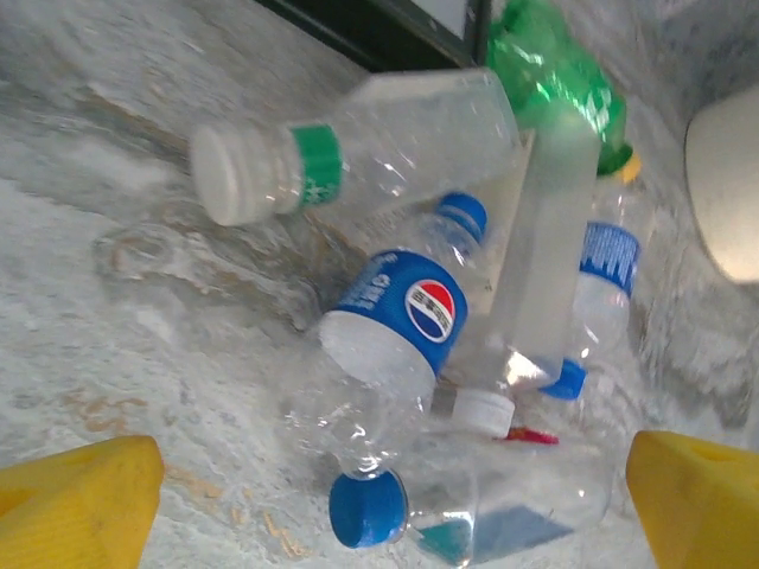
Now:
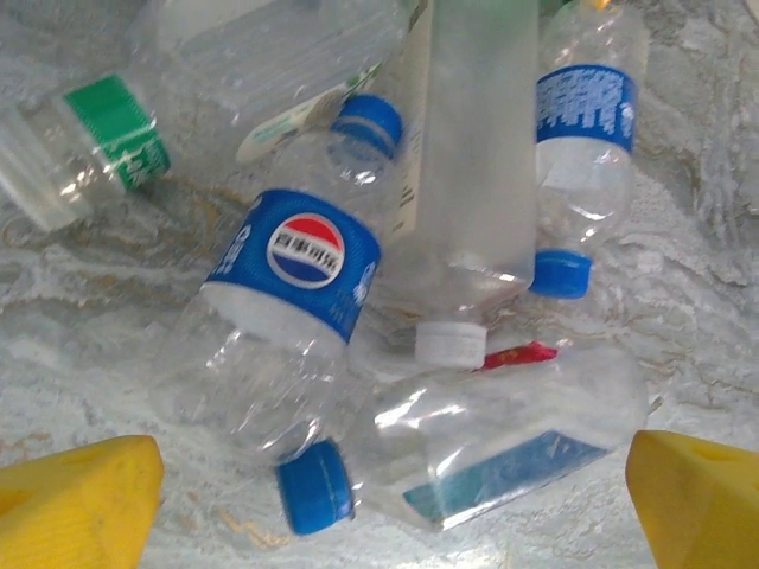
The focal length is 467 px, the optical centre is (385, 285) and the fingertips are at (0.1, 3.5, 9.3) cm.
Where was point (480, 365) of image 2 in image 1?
[505, 435]
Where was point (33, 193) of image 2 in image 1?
[242, 191]
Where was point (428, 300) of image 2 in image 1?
[477, 372]
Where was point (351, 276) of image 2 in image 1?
[452, 339]
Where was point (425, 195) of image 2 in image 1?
[500, 289]
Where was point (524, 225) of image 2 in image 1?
[560, 332]
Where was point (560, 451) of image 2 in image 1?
[550, 522]
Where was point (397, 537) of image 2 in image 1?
out of view
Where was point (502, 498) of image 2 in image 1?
[509, 550]
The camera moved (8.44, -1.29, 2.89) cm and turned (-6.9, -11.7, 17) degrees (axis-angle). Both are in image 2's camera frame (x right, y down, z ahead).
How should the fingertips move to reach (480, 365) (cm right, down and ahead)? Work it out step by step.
Match in image 1: (505, 435)
Lens distortion: small
Corrected for the turn = (505, 435) rotated by (6.9, 11.7, -17) degrees = (642, 328)
Disparity in x = 642 - 480 = 162 px
Pixels from centre = 642 - 385 = 257 px
Depth = (focal length · move right - pixels from centre · move ahead) / disparity = (467 · 8.44 - 257 · 2.89) / 162 = (3941.48 - 742.73) / 162 = 3198.75 / 162 = 19.7 cm
Right of the camera = (x - centre x) · depth / focal length = (480 - 385) · 19.7 / 467 = 4.0 cm
Down from the camera = (y - centre y) · depth / focal length = (365 - 285) · 19.7 / 467 = 3.4 cm
From the fingertips = (right, down, depth) - fingertips = (4.0, 3.4, 19.7) - (0.1, 3.5, 9.3) = (3.9, -0.1, 10.4) cm
Is that point where the fingertips would close? no
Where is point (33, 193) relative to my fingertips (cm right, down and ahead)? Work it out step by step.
Match in image 1: (242, 191)
Lens distortion: small
Corrected for the turn = (242, 191) rotated by (6.9, 11.7, -17) degrees = (309, 169)
Disparity in x = 309 - 33 = 276 px
Pixels from centre = 309 - 385 = -76 px
Depth = (focal length · move right - pixels from centre · move ahead) / disparity = (467 · 8.44 - (-76) · 2.89) / 276 = (3941.48 - (-219.64)) / 276 = 4161.12 / 276 = 15.1 cm
Right of the camera = (x - centre x) · depth / focal length = (33 - 385) · 15.1 / 467 = -11.4 cm
Down from the camera = (y - centre y) · depth / focal length = (193 - 285) · 15.1 / 467 = -3.0 cm
From the fingertips = (right, down, depth) - fingertips = (-11.4, -3.0, 15.1) - (0.1, 3.5, 9.3) = (-11.5, -6.5, 5.8) cm
Is that point where the fingertips would close? no
